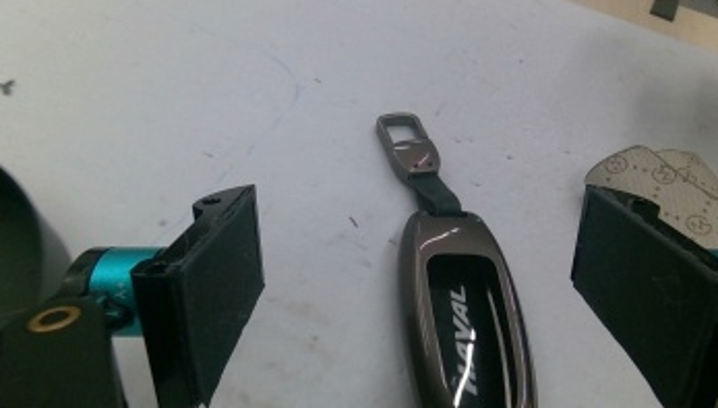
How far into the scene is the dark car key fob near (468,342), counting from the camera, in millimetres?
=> 136 millimetres
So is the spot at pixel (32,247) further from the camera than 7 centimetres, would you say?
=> yes
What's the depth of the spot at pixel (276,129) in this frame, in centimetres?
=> 21.1 centimetres
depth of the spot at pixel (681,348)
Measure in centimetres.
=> 7.0 centimetres
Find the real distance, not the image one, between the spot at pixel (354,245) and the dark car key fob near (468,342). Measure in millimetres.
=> 59 millimetres
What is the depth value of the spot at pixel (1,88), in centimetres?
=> 20.8 centimetres
